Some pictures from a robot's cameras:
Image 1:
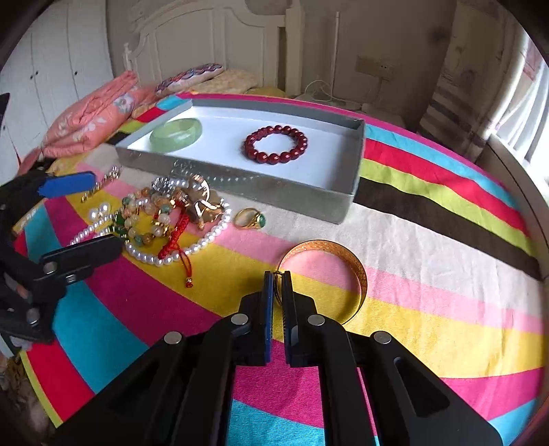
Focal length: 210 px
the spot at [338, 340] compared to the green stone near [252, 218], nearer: the spot at [338, 340]
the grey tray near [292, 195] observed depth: 158mm
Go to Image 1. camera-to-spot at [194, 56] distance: 924mm
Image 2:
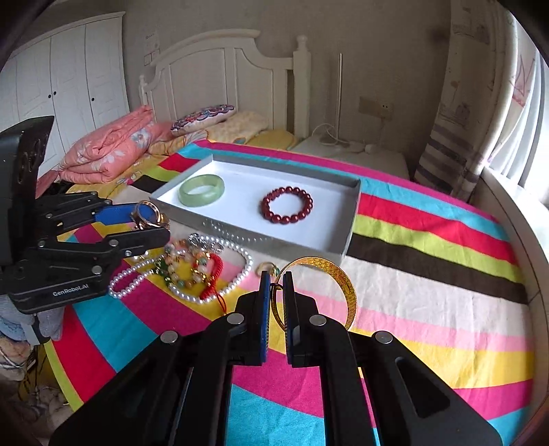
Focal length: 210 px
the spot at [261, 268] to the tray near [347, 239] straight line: 96mm
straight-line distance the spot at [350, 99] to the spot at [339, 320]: 1059mm
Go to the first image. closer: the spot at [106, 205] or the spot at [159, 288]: the spot at [159, 288]
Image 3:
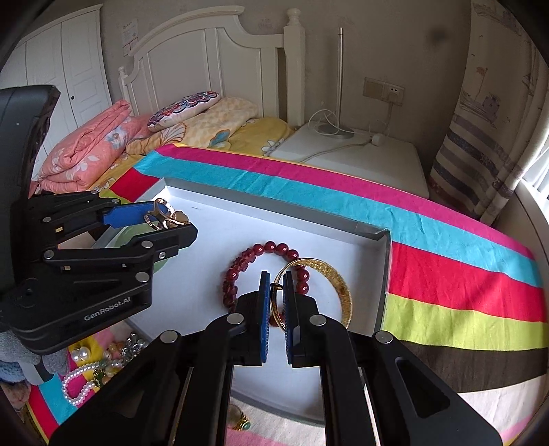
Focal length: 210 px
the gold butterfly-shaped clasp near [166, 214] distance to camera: 151mm
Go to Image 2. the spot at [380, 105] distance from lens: 825mm
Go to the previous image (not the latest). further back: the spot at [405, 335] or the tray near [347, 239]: the tray near [347, 239]
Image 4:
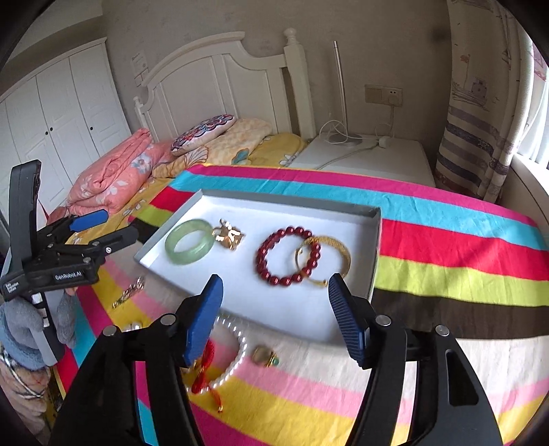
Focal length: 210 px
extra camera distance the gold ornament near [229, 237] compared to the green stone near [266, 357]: 109mm
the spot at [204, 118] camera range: 1207mm
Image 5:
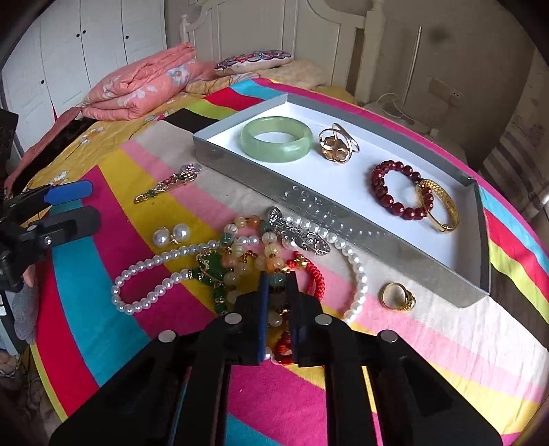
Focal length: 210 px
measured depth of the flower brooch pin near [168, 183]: 179mm
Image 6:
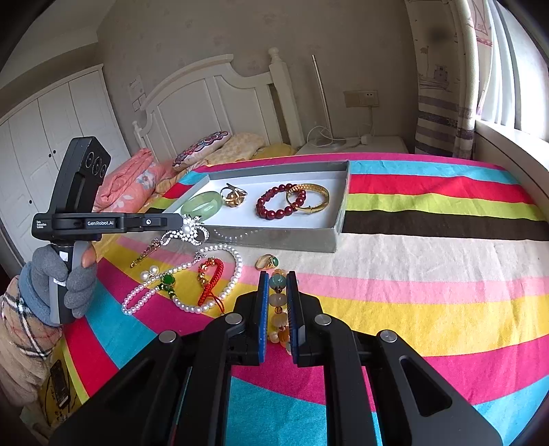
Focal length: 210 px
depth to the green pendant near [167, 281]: 223mm
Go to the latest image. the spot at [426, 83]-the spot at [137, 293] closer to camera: the spot at [137, 293]
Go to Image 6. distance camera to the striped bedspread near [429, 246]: 174mm
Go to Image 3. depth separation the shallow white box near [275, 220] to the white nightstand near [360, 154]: 418mm
